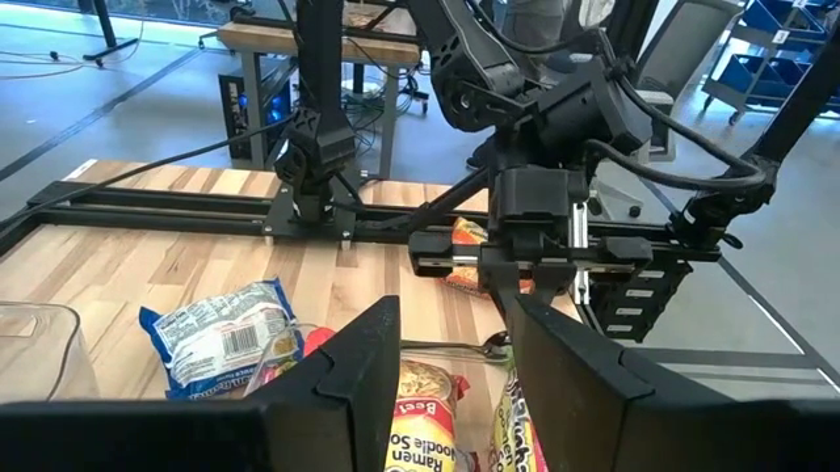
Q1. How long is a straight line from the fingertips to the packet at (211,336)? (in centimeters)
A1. about 36.5 centimeters

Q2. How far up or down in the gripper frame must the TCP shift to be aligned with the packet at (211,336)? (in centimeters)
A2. 16.7 centimeters down

